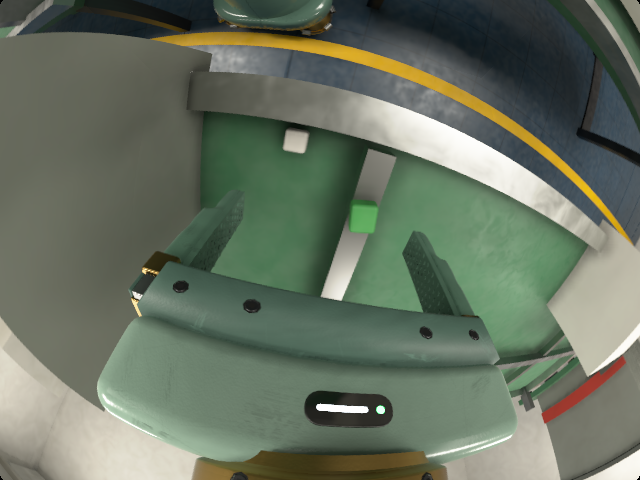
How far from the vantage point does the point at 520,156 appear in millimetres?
1022

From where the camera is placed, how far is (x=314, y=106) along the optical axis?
0.781 feet

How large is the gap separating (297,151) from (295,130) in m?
0.028

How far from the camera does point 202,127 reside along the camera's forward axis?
0.295 metres

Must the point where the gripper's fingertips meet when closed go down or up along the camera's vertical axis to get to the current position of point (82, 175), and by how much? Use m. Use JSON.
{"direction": "up", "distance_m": 0.039}

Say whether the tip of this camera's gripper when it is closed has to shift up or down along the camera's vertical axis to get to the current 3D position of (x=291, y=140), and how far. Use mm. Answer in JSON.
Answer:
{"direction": "up", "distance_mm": 118}

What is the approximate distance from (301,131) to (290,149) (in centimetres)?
2.8

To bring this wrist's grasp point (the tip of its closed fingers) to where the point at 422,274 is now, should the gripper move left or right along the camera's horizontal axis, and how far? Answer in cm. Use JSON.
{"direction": "right", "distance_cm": 5.3}

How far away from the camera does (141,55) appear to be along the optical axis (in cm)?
12.3

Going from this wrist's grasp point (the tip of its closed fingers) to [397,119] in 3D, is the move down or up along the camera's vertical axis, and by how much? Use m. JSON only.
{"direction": "up", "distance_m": 0.127}

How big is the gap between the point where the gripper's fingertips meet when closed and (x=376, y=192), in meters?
0.162

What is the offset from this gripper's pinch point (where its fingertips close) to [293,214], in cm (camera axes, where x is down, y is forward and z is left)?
(-2.9, 21.8, 4.7)

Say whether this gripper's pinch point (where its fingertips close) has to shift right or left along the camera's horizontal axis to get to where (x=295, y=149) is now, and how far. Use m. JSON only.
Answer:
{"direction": "left", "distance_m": 0.038}

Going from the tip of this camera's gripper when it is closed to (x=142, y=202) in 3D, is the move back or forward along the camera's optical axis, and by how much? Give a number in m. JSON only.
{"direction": "forward", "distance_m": 0.054}

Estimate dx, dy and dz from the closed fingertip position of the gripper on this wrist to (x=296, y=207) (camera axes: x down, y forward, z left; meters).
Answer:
(-0.039, 0.211, 0.042)

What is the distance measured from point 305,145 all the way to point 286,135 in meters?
0.028

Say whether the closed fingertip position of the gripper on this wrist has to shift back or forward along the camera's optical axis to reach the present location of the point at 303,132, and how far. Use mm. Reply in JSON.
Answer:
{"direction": "forward", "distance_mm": 132}

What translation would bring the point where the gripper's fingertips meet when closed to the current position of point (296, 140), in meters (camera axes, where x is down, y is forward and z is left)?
(-0.117, 0.136, 0.036)

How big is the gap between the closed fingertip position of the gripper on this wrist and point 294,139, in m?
0.184

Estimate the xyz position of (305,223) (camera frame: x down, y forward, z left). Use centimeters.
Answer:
(-2.6, 37.8, 2.3)
